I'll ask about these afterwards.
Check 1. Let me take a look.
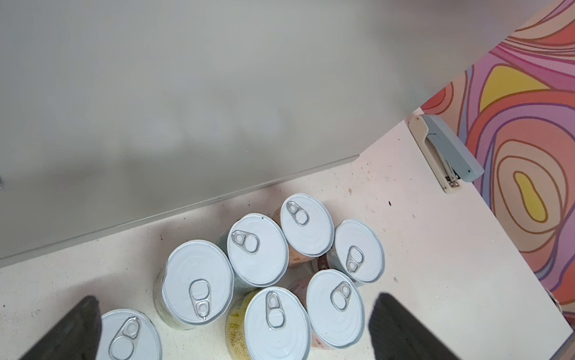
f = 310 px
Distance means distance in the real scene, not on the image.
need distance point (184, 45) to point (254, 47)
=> 44 millimetres
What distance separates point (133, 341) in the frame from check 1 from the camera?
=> 268 millimetres
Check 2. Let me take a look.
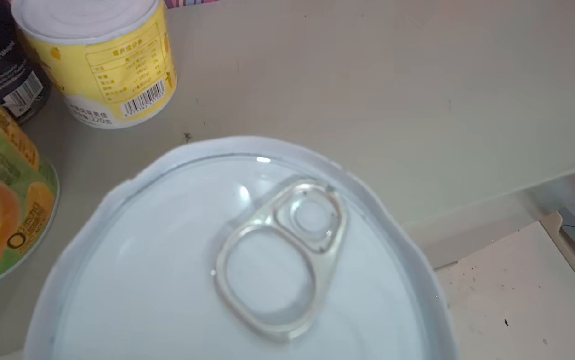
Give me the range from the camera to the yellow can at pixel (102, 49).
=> 129 millimetres
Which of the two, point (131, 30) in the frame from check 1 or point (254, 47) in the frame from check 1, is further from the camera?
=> point (254, 47) in the frame from check 1
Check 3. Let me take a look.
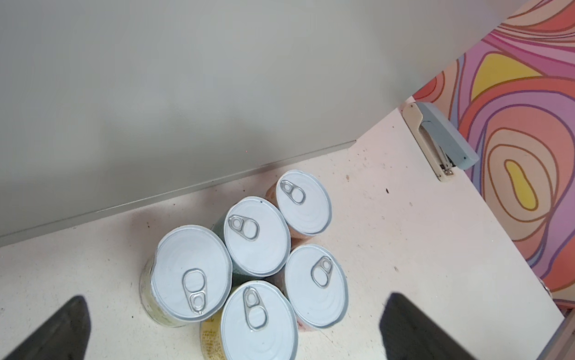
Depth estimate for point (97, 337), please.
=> 266 millimetres
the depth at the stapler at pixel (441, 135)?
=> 630 millimetres
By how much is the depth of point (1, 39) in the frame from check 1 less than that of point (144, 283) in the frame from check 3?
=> 181 millimetres
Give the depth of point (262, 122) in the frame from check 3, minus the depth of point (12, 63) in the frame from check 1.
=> 182 millimetres
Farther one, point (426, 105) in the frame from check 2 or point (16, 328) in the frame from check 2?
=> point (426, 105) in the frame from check 2
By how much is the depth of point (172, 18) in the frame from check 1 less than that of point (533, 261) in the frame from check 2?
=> 458 millimetres
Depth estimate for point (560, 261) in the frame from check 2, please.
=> 591 millimetres
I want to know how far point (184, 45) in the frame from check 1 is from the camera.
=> 143 millimetres
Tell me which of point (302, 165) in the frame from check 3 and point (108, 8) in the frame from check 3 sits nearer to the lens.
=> point (108, 8) in the frame from check 3
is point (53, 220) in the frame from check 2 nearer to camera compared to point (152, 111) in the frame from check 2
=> yes
